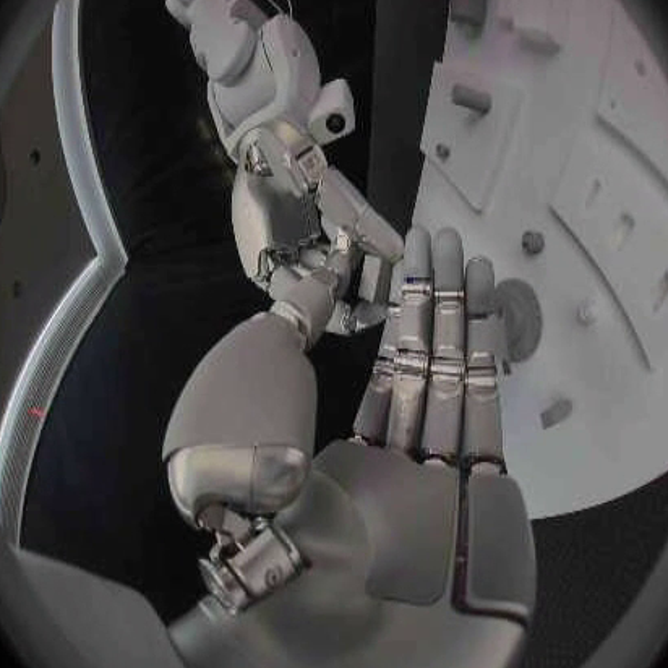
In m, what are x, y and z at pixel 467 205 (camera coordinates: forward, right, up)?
(0.200, 0.148, 0.113)

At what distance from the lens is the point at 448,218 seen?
0.245 meters

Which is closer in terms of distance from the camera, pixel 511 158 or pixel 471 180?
pixel 511 158

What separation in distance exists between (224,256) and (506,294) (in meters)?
1.422

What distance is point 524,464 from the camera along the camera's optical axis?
142 millimetres

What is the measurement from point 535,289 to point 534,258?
2.0 cm

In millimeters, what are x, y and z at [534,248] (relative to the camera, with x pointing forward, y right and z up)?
(118, 151, 49)

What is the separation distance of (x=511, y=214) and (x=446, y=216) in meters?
0.115

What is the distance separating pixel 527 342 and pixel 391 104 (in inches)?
18.03

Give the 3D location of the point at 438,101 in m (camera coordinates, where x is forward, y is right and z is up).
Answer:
(0.188, 0.126, 0.225)

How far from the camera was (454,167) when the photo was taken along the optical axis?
0.193 metres

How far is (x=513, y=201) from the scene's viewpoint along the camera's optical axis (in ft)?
0.443

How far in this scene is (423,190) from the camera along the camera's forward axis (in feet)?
0.954

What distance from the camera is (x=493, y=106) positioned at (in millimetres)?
116

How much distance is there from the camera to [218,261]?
122.2cm

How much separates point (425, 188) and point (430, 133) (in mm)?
74

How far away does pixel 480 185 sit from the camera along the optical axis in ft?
0.530

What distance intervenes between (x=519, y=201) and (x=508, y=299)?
0.221 ft

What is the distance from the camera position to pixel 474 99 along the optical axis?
0.119 metres
